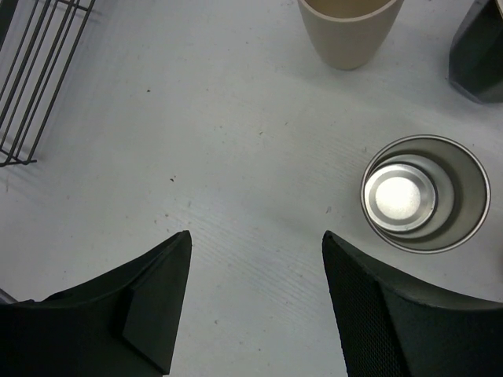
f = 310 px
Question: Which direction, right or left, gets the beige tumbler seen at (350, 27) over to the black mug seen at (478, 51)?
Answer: right

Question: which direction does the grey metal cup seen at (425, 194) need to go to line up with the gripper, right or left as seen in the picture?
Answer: left

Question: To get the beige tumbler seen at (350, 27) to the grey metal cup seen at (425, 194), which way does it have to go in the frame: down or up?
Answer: down

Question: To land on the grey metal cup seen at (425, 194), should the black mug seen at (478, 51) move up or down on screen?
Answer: down

